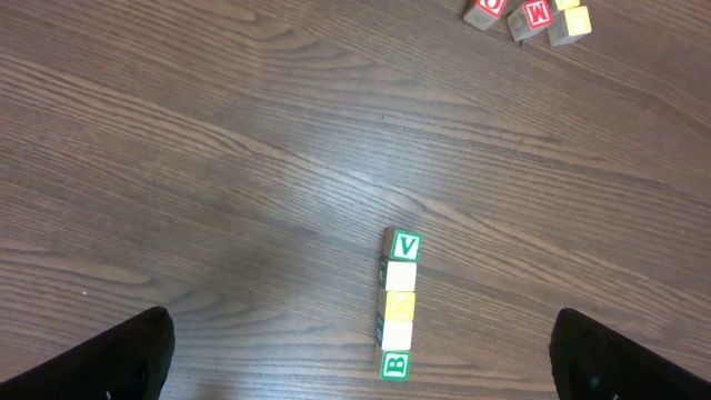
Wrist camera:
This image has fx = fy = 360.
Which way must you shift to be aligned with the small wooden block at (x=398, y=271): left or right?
right
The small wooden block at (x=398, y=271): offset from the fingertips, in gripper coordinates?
1.6 inches to the right, 6.0 inches down, 8.9 inches forward
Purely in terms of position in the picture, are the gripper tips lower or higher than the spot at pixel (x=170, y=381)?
higher
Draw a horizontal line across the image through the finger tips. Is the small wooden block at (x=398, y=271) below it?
no
